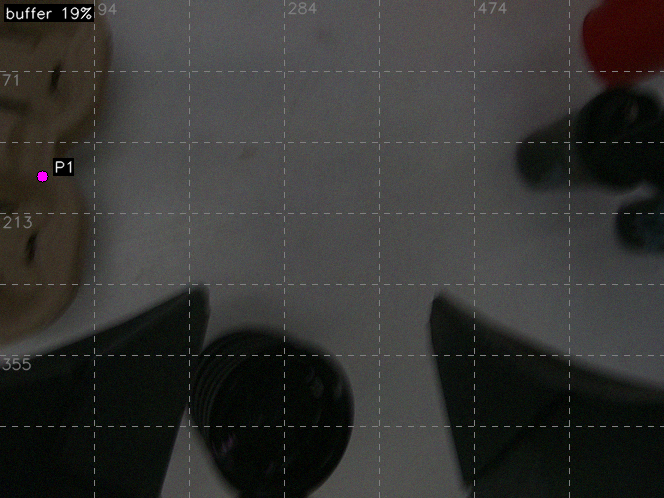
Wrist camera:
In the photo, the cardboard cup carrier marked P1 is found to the left of the gripper.
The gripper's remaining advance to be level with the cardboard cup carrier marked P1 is 8.9 centimeters.
